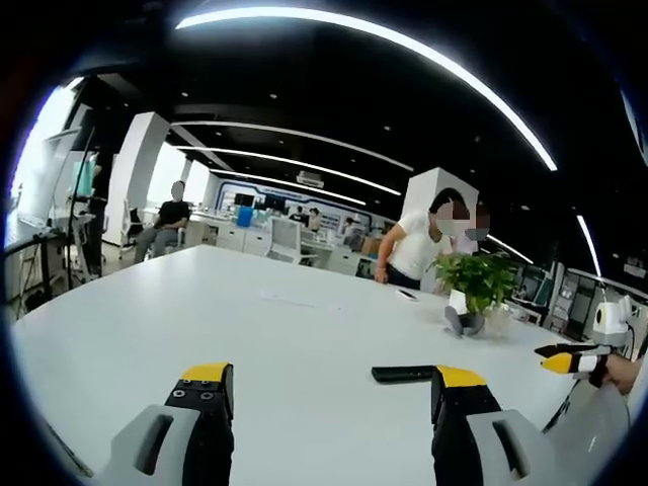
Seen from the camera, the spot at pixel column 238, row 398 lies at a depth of 0.210 m.
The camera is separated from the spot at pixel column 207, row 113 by 2.490 m.
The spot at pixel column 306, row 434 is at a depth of 0.185 m.
